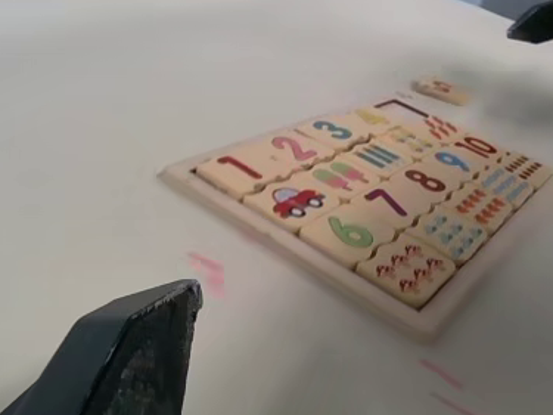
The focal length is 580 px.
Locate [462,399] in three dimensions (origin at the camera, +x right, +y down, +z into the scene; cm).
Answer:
(5.8, 6.1, 17.5)

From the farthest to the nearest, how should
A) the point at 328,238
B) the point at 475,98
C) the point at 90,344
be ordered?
the point at 475,98 → the point at 328,238 → the point at 90,344

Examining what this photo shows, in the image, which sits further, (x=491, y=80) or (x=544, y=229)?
(x=491, y=80)

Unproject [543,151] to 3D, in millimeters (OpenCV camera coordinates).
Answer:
(179, -38, 374)

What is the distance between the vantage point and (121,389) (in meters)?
0.07

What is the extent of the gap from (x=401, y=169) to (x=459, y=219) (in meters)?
0.04

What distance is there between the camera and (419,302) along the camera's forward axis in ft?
0.68

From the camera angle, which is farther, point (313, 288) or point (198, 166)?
point (198, 166)

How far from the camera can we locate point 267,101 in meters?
0.34

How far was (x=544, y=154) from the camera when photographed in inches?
14.54

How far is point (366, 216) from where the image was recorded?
248 mm

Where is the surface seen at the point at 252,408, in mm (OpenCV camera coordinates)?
(-6, 55, 158)

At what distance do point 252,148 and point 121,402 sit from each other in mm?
214

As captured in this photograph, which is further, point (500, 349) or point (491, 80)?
point (491, 80)

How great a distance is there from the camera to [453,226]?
0.26 meters

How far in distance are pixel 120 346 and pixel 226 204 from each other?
169mm

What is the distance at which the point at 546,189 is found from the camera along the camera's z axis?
1.050ft

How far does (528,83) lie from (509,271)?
0.32m

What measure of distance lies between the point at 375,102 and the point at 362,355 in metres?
0.23

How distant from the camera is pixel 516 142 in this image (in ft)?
1.24

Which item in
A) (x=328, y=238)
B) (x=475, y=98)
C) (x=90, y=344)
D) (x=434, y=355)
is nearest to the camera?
(x=90, y=344)

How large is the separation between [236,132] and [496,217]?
0.445ft

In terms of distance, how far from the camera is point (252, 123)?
31.1cm
